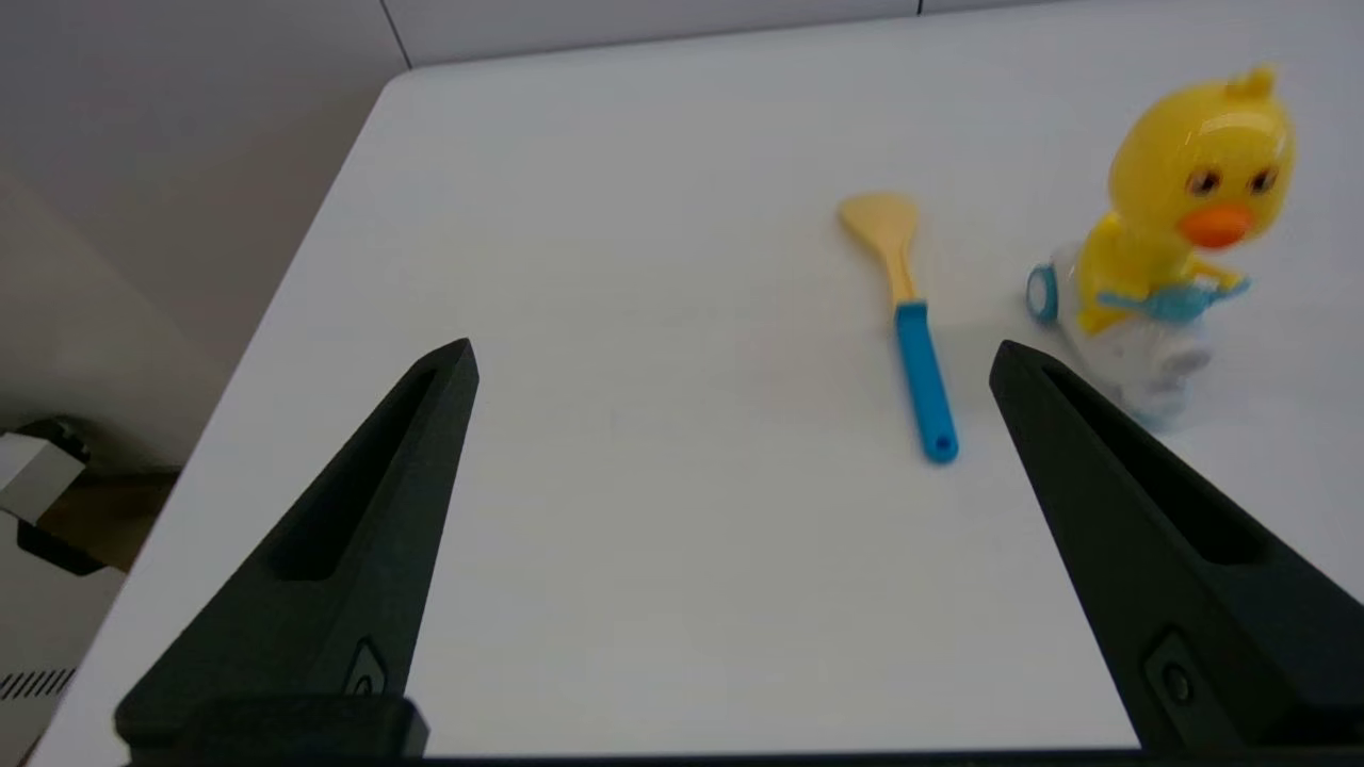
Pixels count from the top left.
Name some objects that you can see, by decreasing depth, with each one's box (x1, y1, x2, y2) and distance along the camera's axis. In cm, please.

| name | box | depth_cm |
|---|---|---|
| blue and yellow spatula | [839, 193, 958, 463] | 36.6 |
| yellow duck toy | [1075, 66, 1295, 336] | 22.3 |

